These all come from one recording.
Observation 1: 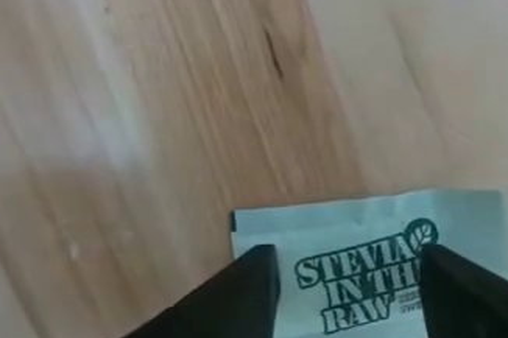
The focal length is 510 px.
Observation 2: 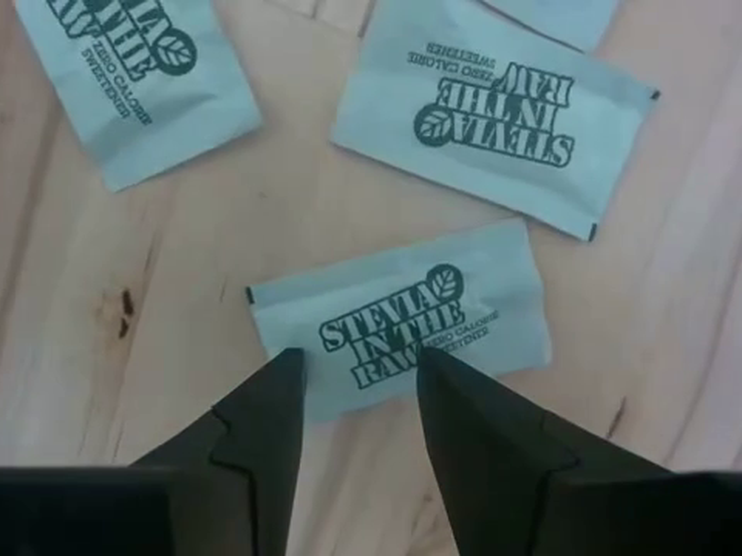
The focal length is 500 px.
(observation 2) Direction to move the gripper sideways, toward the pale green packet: left.
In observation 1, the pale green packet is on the right.
